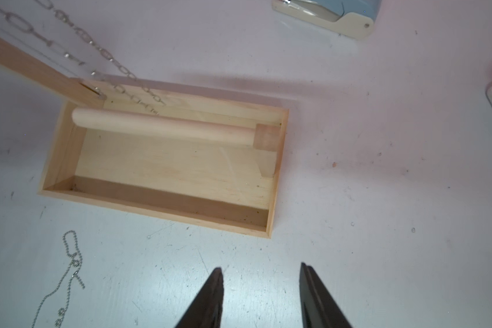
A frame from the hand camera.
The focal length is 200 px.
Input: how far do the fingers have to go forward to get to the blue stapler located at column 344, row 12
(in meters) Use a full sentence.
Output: In the gripper's forward direction, the gap from the tips to the blue stapler located at column 344, row 12 measures 0.265 m.
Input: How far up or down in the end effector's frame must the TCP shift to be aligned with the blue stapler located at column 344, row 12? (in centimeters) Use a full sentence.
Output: The TCP, moving up or down in the tool frame to center on the blue stapler located at column 344, row 12, needs to go 14.4 cm up.
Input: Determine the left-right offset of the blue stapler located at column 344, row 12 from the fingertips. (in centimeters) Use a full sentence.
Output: The left-right offset of the blue stapler located at column 344, row 12 with respect to the end effector is 10.8 cm to the right.
